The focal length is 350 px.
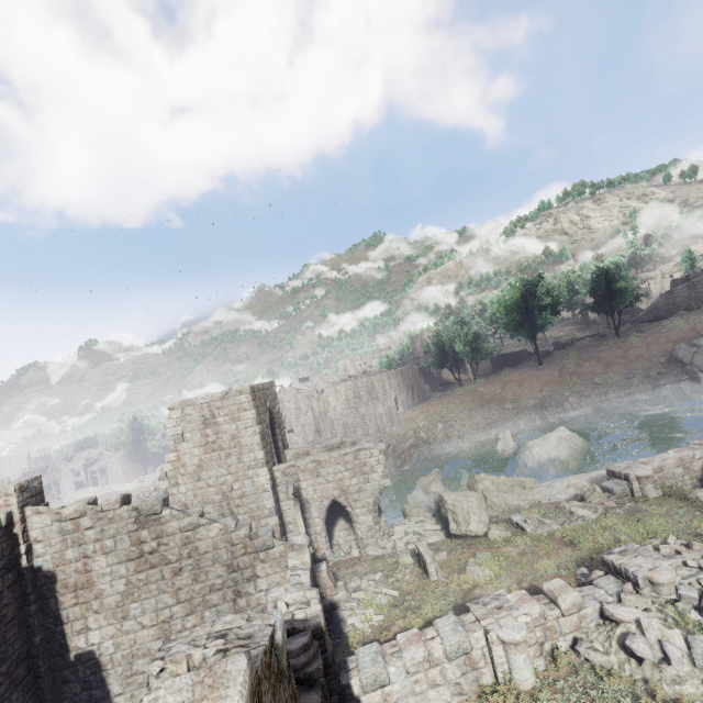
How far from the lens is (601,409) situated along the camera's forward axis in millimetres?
36812

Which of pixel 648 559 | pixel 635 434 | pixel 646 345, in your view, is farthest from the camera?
pixel 646 345

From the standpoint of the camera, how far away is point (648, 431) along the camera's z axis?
100ft

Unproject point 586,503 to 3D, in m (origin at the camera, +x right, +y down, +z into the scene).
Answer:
(10.36, 6.72, 15.52)

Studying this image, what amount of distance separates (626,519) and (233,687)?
1659cm

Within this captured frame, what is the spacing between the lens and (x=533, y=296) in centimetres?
4503

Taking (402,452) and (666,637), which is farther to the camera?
(402,452)

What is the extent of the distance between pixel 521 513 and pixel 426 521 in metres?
4.91

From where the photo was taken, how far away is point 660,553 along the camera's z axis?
11.3m

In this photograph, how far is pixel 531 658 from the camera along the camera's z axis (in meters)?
9.17

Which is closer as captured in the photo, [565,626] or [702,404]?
[565,626]

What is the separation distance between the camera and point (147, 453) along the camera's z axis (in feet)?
260

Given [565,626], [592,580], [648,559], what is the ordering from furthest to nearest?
[592,580], [648,559], [565,626]

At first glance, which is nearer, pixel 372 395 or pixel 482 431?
pixel 482 431

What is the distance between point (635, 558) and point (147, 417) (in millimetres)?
82839

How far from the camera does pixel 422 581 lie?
1402cm

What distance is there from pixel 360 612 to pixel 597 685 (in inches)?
290

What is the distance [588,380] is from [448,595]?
38508 mm

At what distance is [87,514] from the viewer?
1241 centimetres

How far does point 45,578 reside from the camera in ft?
39.5

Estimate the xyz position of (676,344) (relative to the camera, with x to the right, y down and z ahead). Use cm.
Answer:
(3717, -82, 4025)

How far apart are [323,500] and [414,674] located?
10337mm

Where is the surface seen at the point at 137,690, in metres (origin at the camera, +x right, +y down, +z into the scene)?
(-7.40, 11.74, 12.18)
